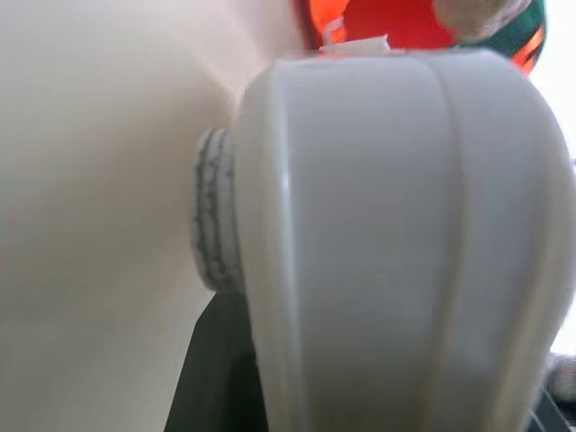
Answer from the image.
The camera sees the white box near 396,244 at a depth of 4.9 centimeters.
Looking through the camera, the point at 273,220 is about 4.9 centimeters away.
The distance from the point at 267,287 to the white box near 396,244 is 1.9 centimeters.
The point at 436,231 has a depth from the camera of 4.9 centimeters.
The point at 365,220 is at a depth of 4.9 centimeters.
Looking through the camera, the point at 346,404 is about 5.5 centimeters away.
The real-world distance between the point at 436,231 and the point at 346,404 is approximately 3.0 centimeters.
